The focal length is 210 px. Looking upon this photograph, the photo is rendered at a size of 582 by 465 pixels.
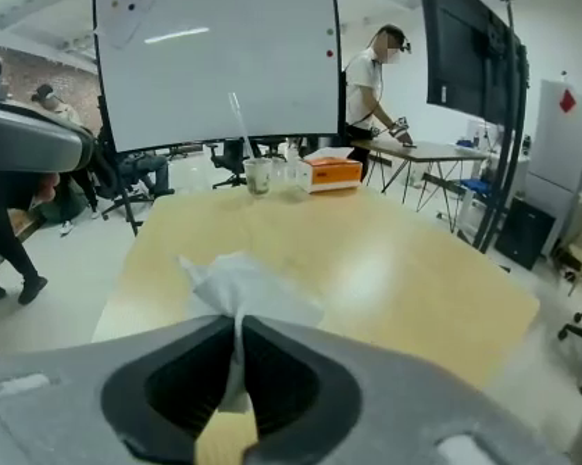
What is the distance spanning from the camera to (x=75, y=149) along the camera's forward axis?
7.5 centimetres

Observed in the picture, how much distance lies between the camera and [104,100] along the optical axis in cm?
63.7

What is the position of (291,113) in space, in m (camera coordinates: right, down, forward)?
(0.020, -0.572, 0.930)

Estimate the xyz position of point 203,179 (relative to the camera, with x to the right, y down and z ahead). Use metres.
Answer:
(-1.306, -0.798, 2.908)

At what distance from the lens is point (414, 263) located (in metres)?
0.331

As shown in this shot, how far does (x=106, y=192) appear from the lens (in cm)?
158.1

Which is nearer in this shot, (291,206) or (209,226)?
(209,226)

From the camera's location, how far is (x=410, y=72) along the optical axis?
2667mm

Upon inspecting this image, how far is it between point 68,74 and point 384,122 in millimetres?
4969

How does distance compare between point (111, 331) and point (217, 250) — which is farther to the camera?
point (217, 250)

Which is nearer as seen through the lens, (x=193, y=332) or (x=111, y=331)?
(x=193, y=332)

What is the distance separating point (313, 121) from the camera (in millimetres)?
977

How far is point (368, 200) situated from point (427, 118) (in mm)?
3295

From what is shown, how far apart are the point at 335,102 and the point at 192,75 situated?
70.1 centimetres

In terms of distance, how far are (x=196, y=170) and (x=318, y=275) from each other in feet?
12.241

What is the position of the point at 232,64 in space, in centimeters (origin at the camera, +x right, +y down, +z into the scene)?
(-22.6, -75.5, 74.4)

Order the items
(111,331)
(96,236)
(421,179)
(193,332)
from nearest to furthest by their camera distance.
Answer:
(193,332), (111,331), (96,236), (421,179)

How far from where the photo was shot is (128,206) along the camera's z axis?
959 mm

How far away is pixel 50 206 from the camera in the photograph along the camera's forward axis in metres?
1.493

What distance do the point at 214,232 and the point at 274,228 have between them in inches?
4.48

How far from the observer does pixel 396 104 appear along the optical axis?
10.172 feet

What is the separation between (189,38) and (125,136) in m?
0.578

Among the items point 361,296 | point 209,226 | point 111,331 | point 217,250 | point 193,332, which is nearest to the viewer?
point 193,332
